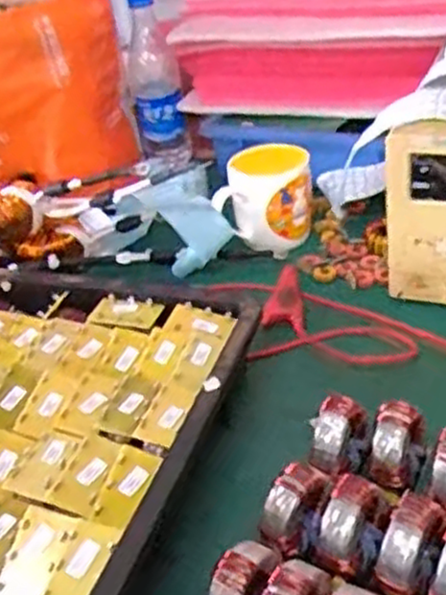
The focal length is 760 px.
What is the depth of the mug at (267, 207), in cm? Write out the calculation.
Opposite edges: (274, 143), (274, 257)
Real size ≈ 12.1 cm
Size in the image = 257 - 143 = 114 px
Depth = focal length * real size / size in the image = 760 * 12.1 / 114 = 80.7 cm
